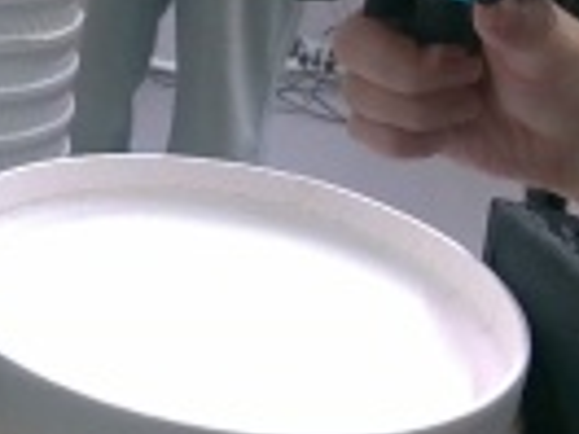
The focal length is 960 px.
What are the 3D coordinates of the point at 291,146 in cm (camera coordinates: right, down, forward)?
(-0.7, -18.9, 265.9)

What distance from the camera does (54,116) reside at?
29.1 cm

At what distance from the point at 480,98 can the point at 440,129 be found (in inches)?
0.70

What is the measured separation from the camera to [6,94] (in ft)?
0.89

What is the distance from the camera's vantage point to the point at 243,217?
9.5 centimetres

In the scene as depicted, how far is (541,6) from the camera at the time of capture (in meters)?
0.31

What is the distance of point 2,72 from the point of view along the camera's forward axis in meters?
0.27

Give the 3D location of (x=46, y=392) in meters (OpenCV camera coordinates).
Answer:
(-0.017, 0.012, 0.063)

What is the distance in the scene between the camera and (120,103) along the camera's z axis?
141.2cm

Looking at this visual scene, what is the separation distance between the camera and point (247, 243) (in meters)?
0.09

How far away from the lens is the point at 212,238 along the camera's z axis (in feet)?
0.29

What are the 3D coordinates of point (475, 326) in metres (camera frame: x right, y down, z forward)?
(0.015, 0.009, 0.084)

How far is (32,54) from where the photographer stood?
0.898ft

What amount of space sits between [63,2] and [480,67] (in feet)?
0.53

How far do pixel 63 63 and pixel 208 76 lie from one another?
3.895 ft
